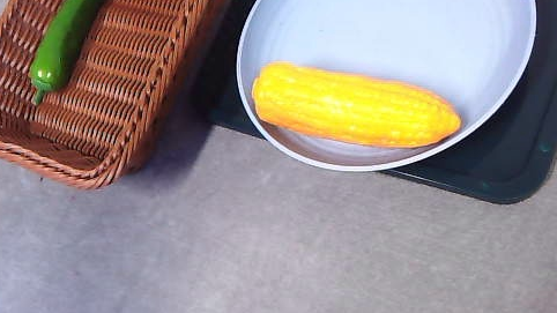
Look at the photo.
The nearer to the camera, of the green pepper and the yellow-orange corn, is the yellow-orange corn.
Going straight from the yellow-orange corn at [355, 104] to the brown wicker basket at [121, 75] covers 226 millimeters.
In camera coordinates, the black tray has a depth of 324 millimeters.
The physical width of the yellow-orange corn comes out to 43 millimeters.
Measured along its longest side, the yellow-orange corn is about 137 millimeters.
